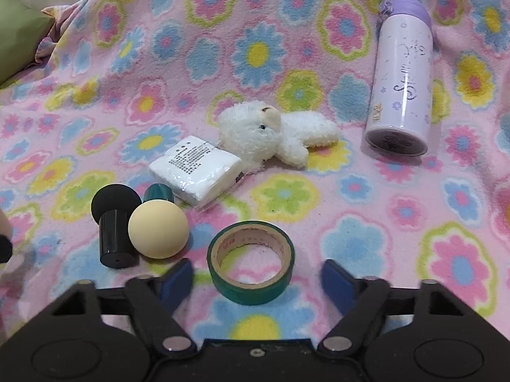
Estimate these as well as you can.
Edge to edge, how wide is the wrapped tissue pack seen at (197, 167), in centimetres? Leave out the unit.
5.1
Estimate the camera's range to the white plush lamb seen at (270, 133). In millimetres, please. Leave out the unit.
214
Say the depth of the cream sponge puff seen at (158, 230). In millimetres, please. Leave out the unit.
154
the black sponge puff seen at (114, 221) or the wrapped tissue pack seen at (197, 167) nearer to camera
black sponge puff
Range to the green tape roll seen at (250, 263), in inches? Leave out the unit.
6.4
